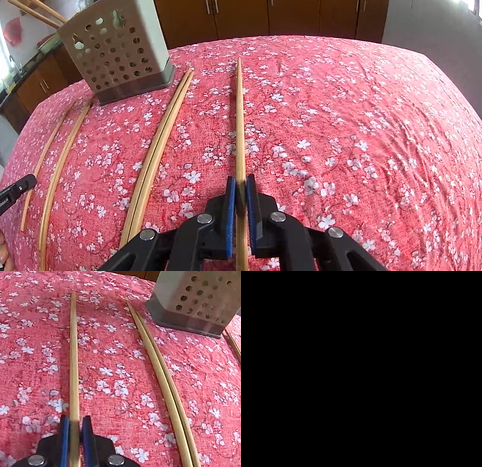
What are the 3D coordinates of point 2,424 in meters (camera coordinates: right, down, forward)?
(-0.076, 0.037, 0.110)

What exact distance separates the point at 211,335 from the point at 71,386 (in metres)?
0.24

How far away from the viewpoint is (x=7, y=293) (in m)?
0.20

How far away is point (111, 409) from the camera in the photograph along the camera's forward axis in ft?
0.48

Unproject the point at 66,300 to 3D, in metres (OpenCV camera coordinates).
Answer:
(-0.063, -0.084, 0.225)

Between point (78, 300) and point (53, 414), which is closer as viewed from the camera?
point (53, 414)

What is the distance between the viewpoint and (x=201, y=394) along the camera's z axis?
0.634 ft

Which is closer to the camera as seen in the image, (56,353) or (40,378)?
(40,378)

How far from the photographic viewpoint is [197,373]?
21.2cm

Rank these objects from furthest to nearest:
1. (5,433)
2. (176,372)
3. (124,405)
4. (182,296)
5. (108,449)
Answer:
(182,296)
(176,372)
(124,405)
(5,433)
(108,449)

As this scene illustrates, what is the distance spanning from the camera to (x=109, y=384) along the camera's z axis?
0.16 m

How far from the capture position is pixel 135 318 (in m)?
0.24

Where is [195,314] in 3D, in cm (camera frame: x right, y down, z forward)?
(10.5, -7.2, 24.9)

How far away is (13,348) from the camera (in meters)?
0.15

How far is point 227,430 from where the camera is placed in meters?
0.17

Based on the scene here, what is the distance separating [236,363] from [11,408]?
0.30m

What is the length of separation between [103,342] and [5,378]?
0.10m

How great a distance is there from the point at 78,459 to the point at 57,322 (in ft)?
0.45

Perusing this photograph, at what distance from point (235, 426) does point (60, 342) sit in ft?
0.66

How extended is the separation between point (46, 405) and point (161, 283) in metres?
0.21

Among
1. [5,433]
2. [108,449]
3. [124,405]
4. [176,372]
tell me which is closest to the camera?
[108,449]

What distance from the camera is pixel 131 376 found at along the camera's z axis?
176 millimetres

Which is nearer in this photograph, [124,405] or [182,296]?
[124,405]
